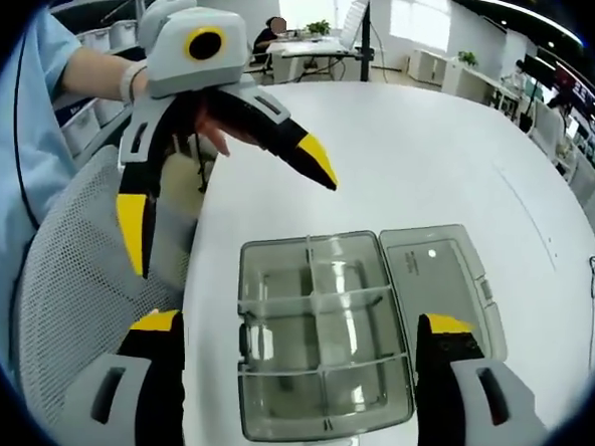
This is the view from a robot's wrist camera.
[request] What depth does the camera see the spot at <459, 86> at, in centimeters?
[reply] 202.1cm
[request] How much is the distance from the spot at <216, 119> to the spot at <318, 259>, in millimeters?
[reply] 171mm
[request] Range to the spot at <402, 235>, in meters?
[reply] 0.182m
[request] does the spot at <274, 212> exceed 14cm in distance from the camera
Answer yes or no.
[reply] Yes
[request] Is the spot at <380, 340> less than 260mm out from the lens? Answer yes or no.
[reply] Yes
